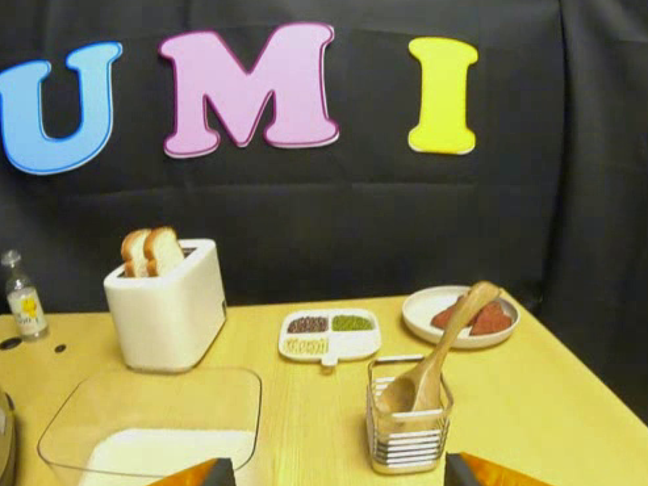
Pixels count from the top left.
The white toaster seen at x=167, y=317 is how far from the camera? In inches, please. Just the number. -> 21.3
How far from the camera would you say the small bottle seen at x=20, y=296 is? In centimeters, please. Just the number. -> 61.6
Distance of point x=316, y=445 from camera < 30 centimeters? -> No.
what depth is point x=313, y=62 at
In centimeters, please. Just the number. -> 81.7
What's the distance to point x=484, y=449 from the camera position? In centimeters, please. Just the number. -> 38.2
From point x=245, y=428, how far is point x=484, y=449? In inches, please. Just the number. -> 10.5
